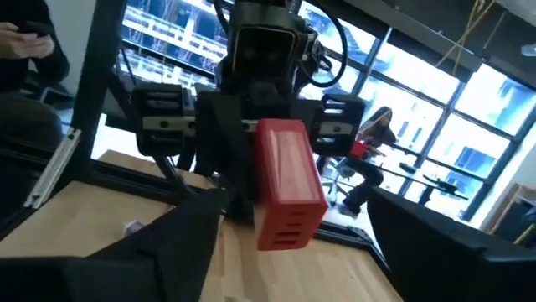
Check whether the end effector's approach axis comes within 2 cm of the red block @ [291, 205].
Yep.
